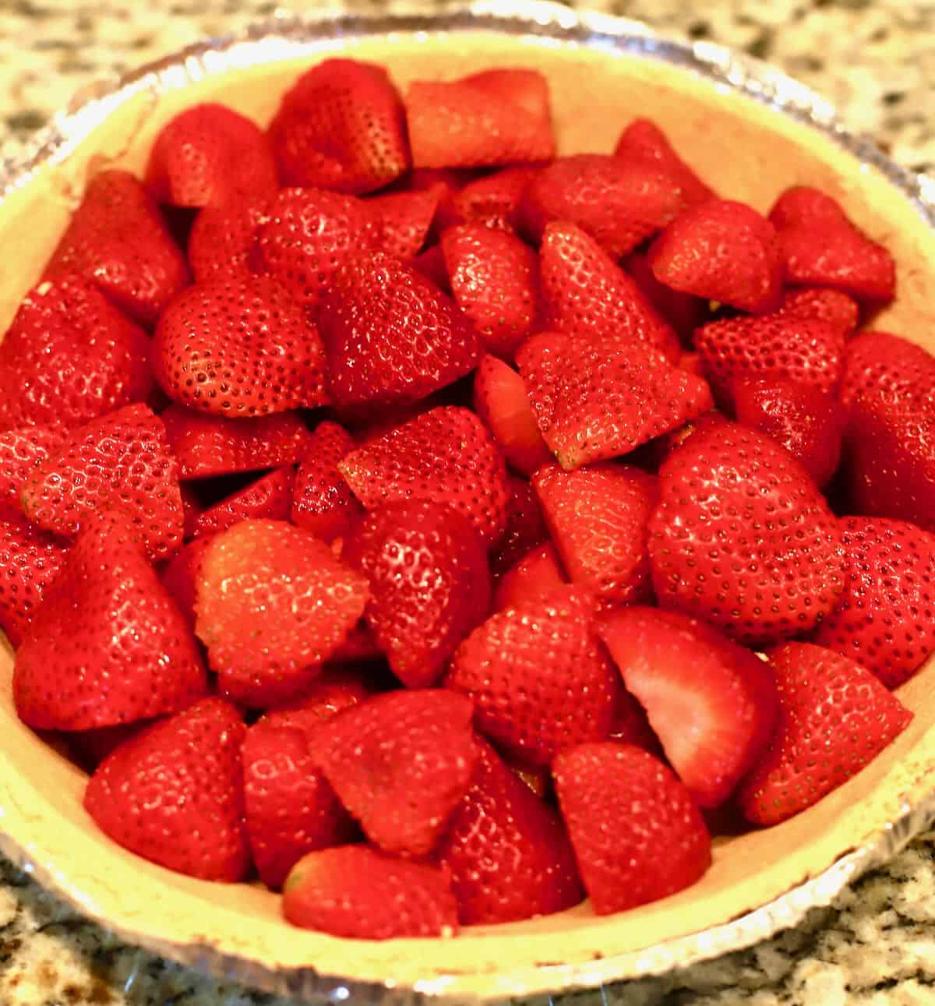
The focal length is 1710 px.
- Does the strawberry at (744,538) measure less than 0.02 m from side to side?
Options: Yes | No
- No
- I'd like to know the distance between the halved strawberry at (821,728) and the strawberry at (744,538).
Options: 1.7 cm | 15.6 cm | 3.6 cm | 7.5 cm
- 3.6 cm
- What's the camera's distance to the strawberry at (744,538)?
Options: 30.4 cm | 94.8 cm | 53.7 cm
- 30.4 cm
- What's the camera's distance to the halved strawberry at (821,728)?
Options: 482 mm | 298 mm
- 298 mm
